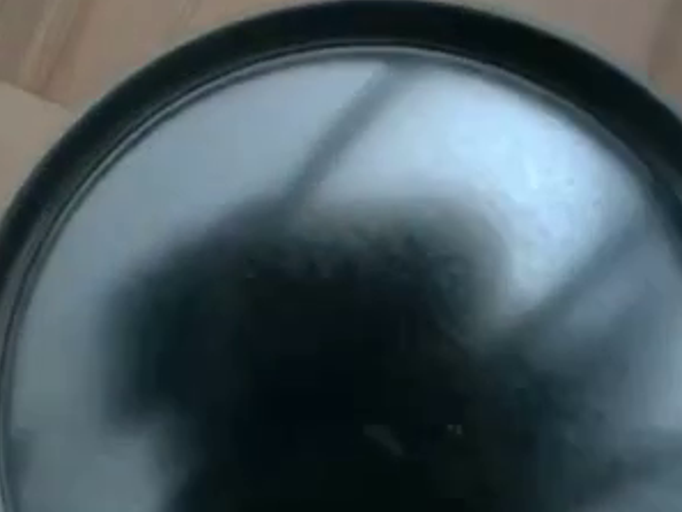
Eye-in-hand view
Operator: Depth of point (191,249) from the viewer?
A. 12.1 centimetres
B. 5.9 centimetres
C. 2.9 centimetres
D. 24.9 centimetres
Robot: B
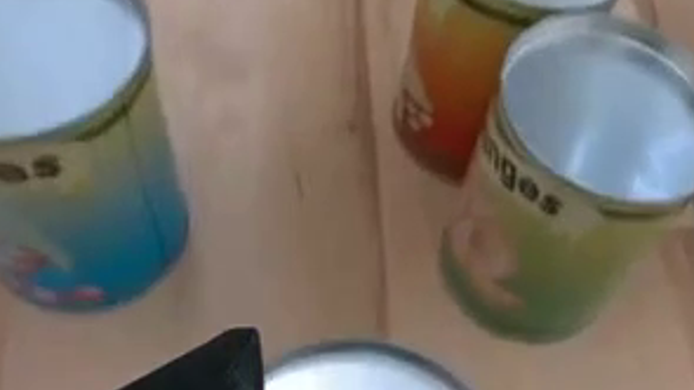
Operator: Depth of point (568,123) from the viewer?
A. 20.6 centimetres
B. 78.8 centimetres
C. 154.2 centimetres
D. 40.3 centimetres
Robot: A
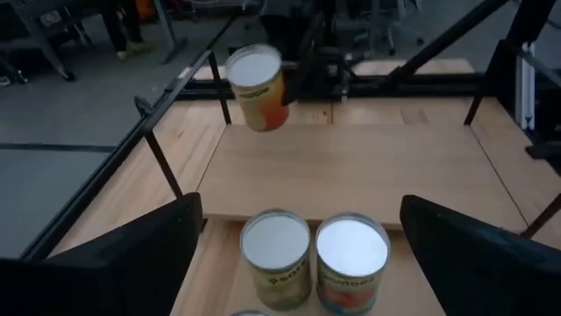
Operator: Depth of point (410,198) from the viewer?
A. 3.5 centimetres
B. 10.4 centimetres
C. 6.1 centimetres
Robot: B
